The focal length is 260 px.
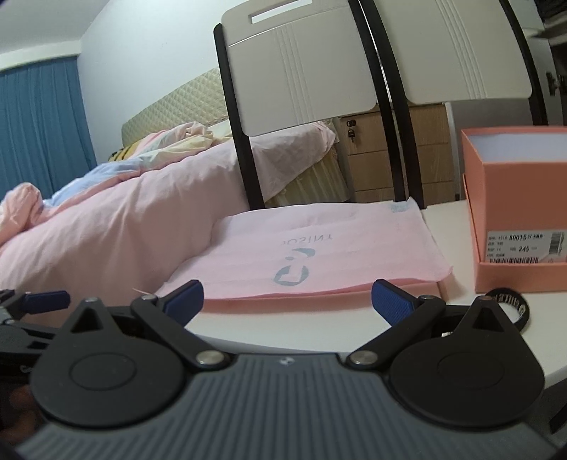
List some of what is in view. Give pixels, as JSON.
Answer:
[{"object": "black ring-shaped band", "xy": [510, 307]}, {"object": "orange cardboard shoebox", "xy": [516, 213]}]

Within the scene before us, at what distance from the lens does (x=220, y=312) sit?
0.277 m

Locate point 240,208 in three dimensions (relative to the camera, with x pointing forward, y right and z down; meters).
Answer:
(0.580, -0.108, -0.026)

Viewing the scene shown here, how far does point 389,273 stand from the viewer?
269mm

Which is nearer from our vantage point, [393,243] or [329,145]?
[393,243]

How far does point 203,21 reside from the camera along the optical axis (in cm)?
143.0

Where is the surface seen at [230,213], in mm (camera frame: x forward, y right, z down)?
(552, -123, -16)

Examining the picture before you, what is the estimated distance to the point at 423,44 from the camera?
34.8cm

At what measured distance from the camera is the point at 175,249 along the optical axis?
1.348 feet

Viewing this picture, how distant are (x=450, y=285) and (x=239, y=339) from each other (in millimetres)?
217

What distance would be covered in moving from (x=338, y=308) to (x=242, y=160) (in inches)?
16.81

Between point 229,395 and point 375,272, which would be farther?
point 375,272

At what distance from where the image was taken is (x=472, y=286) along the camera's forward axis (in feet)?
0.689

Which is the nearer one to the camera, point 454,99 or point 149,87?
point 454,99

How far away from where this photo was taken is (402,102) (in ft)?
1.270

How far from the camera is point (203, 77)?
1460 mm

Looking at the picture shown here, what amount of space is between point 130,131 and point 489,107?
2.517m

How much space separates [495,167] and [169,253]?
44.3 centimetres
